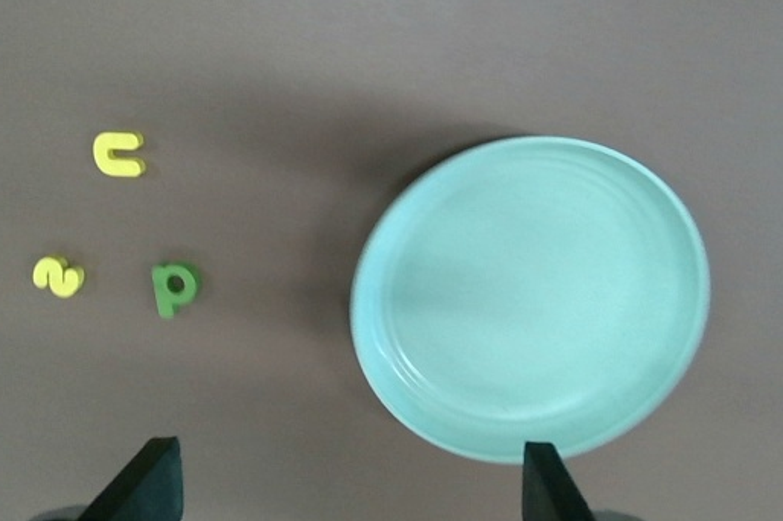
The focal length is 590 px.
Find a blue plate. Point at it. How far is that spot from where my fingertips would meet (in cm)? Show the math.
Where the fingertips would meet: at (358, 457), depth ≈ 16.4 cm
Blue plate: at (530, 287), depth ≈ 34.5 cm
Ahead = object depth − fingertip depth = 34.5 − 16.4 = 18.1 cm
Right of the fingertips ≈ 8.9 cm
Down from the fingertips ≈ -3.4 cm
Straight-line distance = √(ahead² + right² + down²) = √(18.1² + 8.9² + (-3.4)²) = 20.5 cm
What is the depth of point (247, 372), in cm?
36.3
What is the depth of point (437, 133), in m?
0.319
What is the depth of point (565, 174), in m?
0.320
